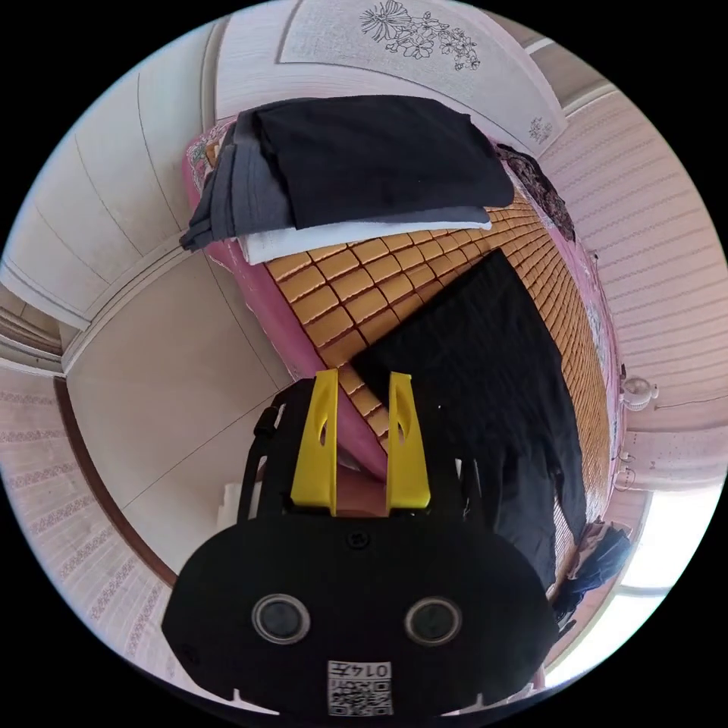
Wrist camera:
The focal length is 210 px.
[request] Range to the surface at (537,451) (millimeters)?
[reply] Its depth is about 255 millimetres.
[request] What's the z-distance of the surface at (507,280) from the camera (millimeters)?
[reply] Roughly 273 millimetres.
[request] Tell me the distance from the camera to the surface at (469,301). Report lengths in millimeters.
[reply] 234 millimetres, roughly.
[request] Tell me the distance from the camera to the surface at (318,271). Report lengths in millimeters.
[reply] It's 177 millimetres away.
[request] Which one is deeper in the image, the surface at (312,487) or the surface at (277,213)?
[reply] I'd go with the surface at (277,213).
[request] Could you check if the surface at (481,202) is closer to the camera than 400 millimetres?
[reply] yes
